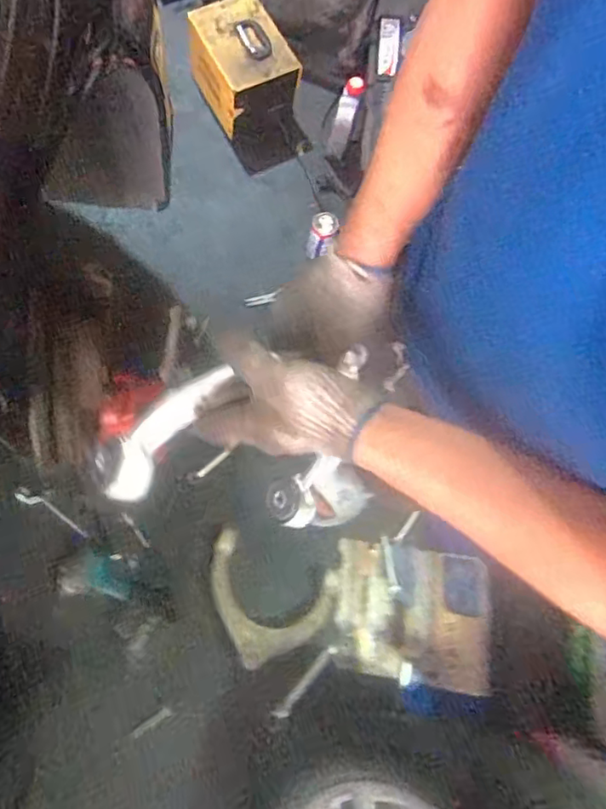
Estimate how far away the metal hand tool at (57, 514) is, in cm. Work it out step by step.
Edge pixels: (14, 492), (89, 534)
Actual size parallel to the image plane ≈ 20.0 cm
Size in the image = sqrt((89 - 14)^2 + (534 - 492)^2) = 86 px
Focal length ≈ 590 px
Depth = focal length * actual size / size in the image = 590 * 20.0 / 86 = 137.2 cm
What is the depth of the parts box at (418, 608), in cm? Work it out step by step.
Edge pixels: (331, 616), (491, 616)
Actual size parallel to the image plane ≈ 37.2 cm
Size in the image = 491 - 331 = 160 px
Depth = focal length * actual size / size in the image = 590 * 37.2 / 160 = 137.2 cm
